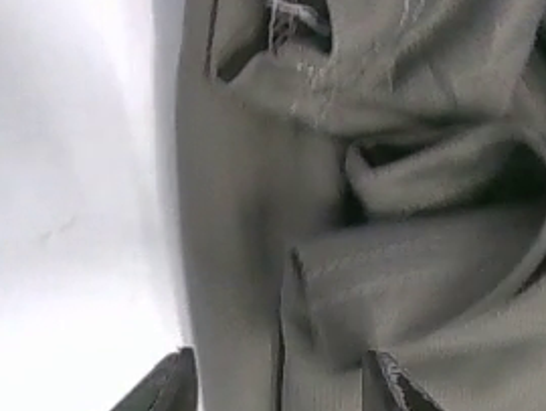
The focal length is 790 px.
Query: I need to know: is point column 128, row 191 over 10 centimeters from the camera?
Result: yep
Query: how far apart point column 130, row 88 and point column 128, row 191
Result: 2 centimeters
Query: What distance separates point column 199, row 316 from the camera?
Result: 18 centimeters
Query: I need the actual distance from point column 369, row 187 to point column 199, row 316, not the on-screen one.
Result: 5 centimeters
Query: Give me the direct distance from point column 9, row 130 to point column 195, row 286.
Result: 5 centimeters
